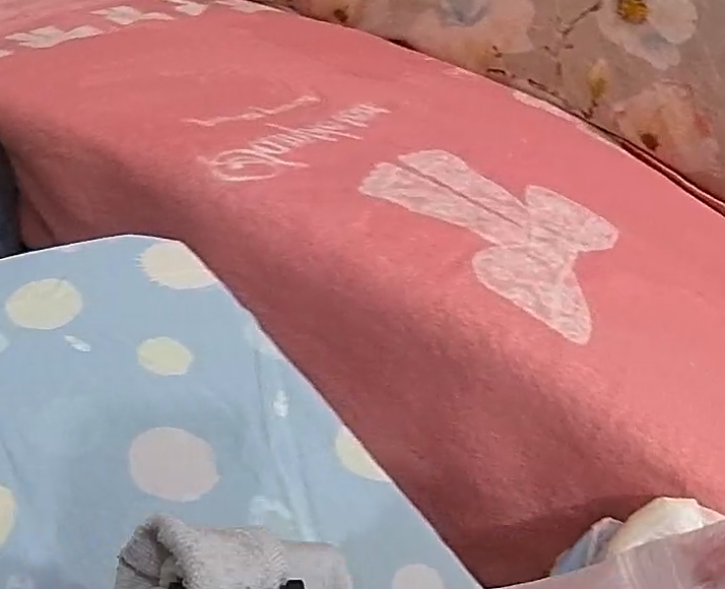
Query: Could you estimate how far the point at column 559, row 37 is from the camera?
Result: From where the picture was taken, the point at column 559, row 37 is about 91.2 cm away.
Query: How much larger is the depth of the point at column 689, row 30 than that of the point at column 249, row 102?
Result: Relative to the point at column 249, row 102, the point at column 689, row 30 is further back by 19.4 cm.
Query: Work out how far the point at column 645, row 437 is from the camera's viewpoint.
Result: Along the camera's viewing axis, the point at column 645, row 437 is 39.7 cm out.
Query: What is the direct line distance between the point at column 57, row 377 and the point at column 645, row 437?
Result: The segment joining the point at column 57, row 377 and the point at column 645, row 437 has a length of 38.1 cm.
